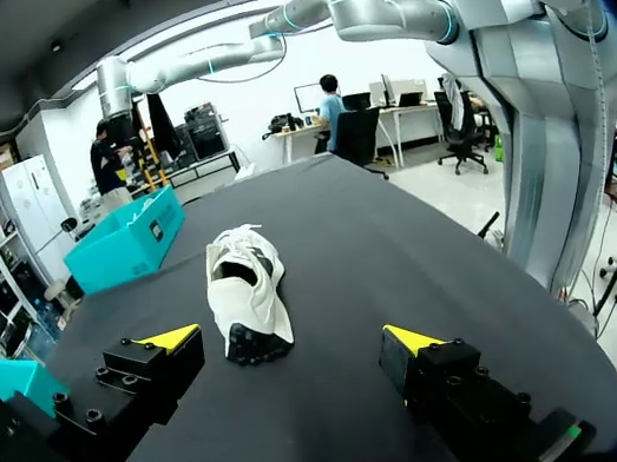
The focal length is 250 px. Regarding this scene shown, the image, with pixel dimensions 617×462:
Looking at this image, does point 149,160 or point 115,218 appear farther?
point 149,160

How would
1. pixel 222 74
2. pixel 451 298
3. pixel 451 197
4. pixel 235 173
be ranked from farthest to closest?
pixel 235 173, pixel 222 74, pixel 451 197, pixel 451 298

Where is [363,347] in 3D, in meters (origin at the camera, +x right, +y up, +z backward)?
(0.066, -0.135, -0.264)

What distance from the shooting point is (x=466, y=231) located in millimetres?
395

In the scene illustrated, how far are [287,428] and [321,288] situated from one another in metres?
0.216

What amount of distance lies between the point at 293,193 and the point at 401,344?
0.697 meters

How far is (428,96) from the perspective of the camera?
3.296 meters

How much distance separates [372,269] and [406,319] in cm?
11.6

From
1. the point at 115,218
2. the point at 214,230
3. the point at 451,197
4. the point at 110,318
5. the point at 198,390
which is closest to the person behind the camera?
the point at 198,390

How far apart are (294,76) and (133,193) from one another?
2.546 metres

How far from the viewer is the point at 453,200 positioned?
1966 millimetres

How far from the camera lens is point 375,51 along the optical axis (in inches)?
111.89

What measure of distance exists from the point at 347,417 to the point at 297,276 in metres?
0.251

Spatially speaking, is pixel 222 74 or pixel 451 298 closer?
pixel 451 298

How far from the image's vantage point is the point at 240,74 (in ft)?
8.667

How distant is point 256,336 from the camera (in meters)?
0.257

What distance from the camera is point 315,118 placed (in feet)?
8.836

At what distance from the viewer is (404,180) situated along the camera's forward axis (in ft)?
8.468

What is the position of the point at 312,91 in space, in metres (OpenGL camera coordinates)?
(0.069, 1.810, -2.871)

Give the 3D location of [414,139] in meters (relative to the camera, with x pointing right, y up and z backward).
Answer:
(1.770, 1.507, -3.668)

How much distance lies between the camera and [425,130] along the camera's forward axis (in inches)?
143.42

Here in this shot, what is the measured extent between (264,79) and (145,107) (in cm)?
151.9
